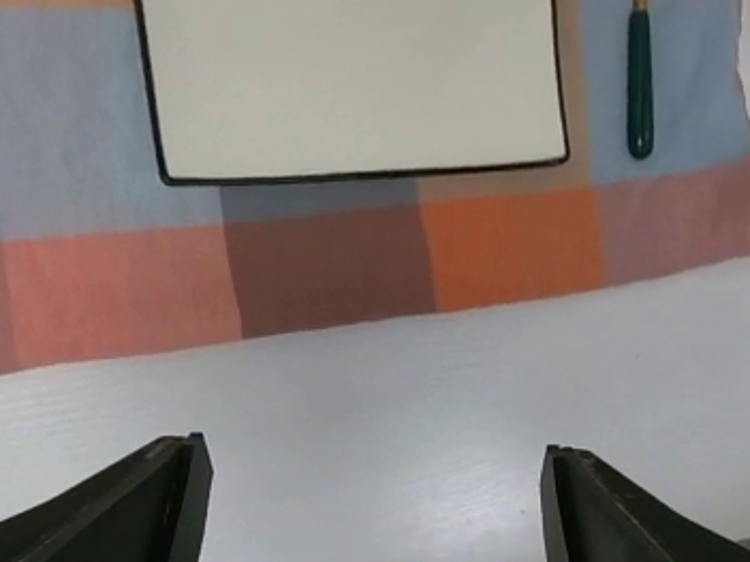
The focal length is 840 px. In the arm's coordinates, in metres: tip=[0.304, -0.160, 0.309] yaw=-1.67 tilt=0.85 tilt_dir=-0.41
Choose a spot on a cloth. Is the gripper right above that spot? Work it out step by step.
Cloth: pixel (16, 225)
Going straight down, the gripper lands at: (202, 354)
Error right in the image ~ -0.086 m
Error up in the image ~ 0.062 m
Image right, in the arm's axes = (cos(yaw), sin(yaw)) = (cos(-1.67), sin(-1.67)) = (-0.099, -0.995)
Image up, in the arm's axes = (-sin(yaw), cos(yaw)) = (0.995, -0.099)
Move = error right * image right + error up * image up = -0.086 * (-0.099, -0.995) + 0.062 * (0.995, -0.099) = (0.070, 0.079) m
New position = tip + move = (0.304, -0.160) + (0.070, 0.079) = (0.374, -0.081) m
Length of the move = sqrt(0.070**2 + 0.079**2) = 0.106 m
Lined up (within 0.02 m)? 0.106 >= 0.02, so no
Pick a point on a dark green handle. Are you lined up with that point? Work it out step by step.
Dark green handle: pixel (639, 28)
Going straight down, the gripper lands at: (202, 354)
Error right in the image ~ 0.237 m
Error up in the image ~ 0.179 m
Image right, in the arm's axes = (cos(yaw), sin(yaw)) = (cos(-1.67), sin(-1.67)) = (-0.099, -0.995)
Image up, in the arm's axes = (-sin(yaw), cos(yaw)) = (0.995, -0.099)
Move = error right * image right + error up * image up = 0.237 * (-0.099, -0.995) + 0.179 * (0.995, -0.099) = (0.155, -0.254) m
New position = tip + move = (0.304, -0.160) + (0.155, -0.254) = (0.459, -0.414) m
Length of the move = sqrt(0.155**2 + (-0.254)**2) = 0.298 m
Lined up (within 0.02 m)? 0.298 >= 0.02, so no
